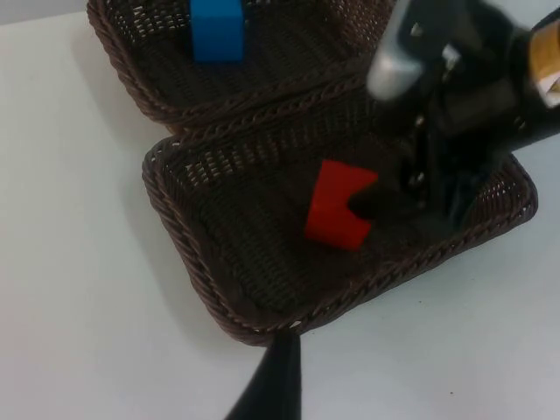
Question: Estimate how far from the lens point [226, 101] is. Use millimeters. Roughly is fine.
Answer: Approximately 457mm.

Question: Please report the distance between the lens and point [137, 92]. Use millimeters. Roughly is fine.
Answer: Close to 450mm.

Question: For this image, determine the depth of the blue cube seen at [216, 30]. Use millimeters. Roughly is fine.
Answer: 525mm.

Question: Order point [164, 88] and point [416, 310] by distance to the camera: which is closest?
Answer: The nearer one is point [416, 310].

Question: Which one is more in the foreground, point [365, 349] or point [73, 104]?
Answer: Point [365, 349] sits closer.

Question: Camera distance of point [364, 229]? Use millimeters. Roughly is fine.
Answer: That's 430mm.

